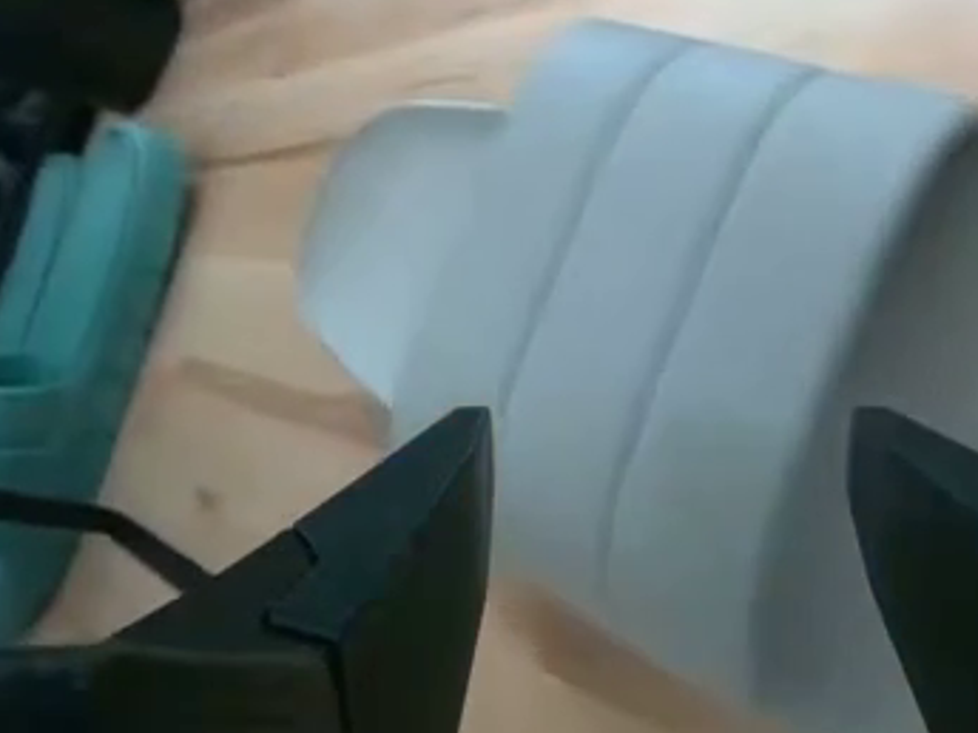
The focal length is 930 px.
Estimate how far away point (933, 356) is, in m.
0.14
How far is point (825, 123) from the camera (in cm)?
13.5
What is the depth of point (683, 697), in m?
0.18
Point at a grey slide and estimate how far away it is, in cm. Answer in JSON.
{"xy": [703, 251], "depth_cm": 13.7}
